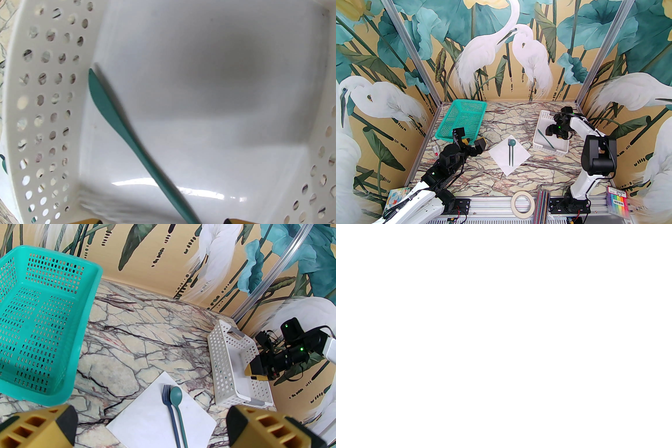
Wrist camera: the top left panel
What's the sideways correction so the jaws line up with the matching green knife at (136, 149)?
A) left: 2.5 centimetres
B) right: 2.5 centimetres
=> A)
How far away from the viewer does the matching green knife at (136, 149) sit?
A) 7.8 centimetres
B) 15.3 centimetres
C) 4.0 centimetres
D) 30.1 centimetres
=> B)
Robot, how far are your fingertips from the white perforated basket at (46, 85)?
A) 10.9 centimetres
B) 5.7 centimetres
C) 20.8 centimetres
=> A)
